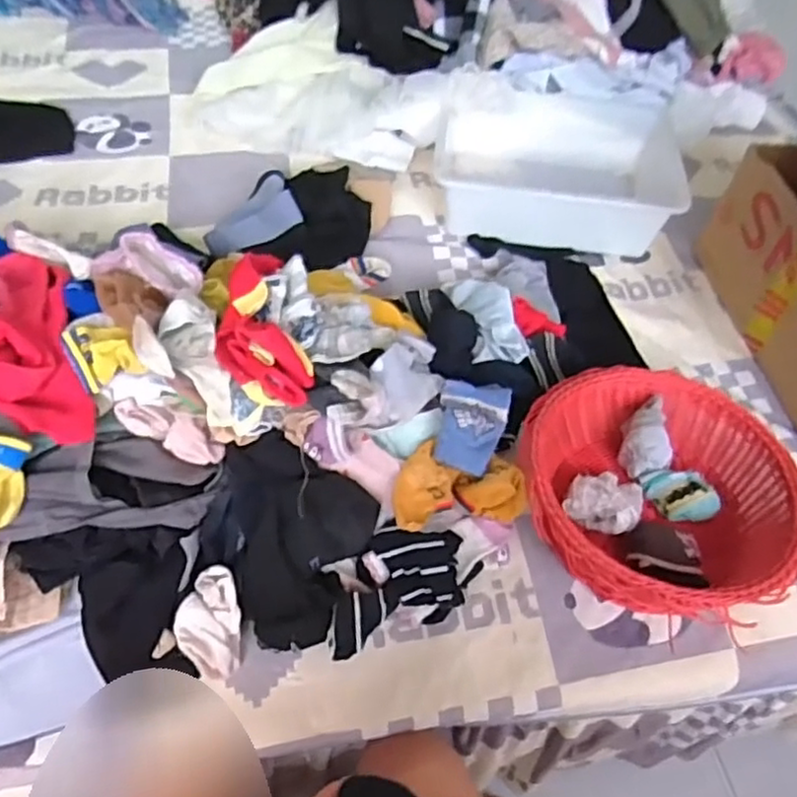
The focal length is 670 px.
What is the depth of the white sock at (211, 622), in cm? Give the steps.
Edge pixels: (216, 565), (212, 680)
Physical span ≈ 10.4 cm
Span in the image = √((216 − 212)² + (680 − 565)²) = 115 px
Depth = focal length × physical span / span in the image = 670 × 10.4 / 115 = 60.6 cm
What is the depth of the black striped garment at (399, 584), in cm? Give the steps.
Edge pixels: (337, 601), (463, 600)
Physical span ≈ 11.8 cm
Span in the image = √((463 − 337)² + (601 − 600)²) = 126 px
Depth = focal length × physical span / span in the image = 670 × 11.8 / 126 = 62.7 cm
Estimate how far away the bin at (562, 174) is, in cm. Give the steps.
Edge pixels: (435, 160), (690, 190)
Physical span ≈ 40.8 cm
Span in the image = √((690 − 435)² + (190 − 160)²) = 257 px
Depth = focal length × physical span / span in the image = 670 × 40.8 / 257 = 106.4 cm
